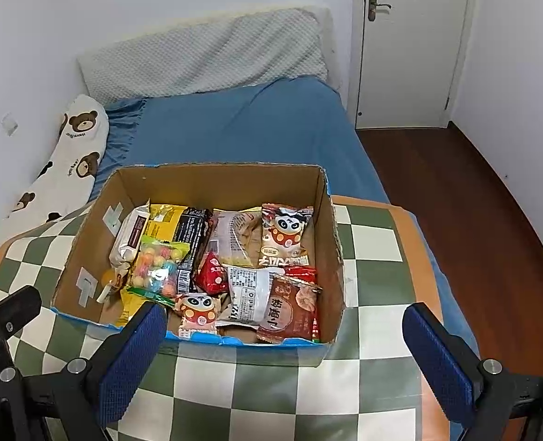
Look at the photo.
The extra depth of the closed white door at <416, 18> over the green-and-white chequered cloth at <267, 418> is 37.5 inches.
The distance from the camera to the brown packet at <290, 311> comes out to 13.3 inches.
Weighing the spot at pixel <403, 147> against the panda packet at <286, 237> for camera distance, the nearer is the panda packet at <286, 237>.
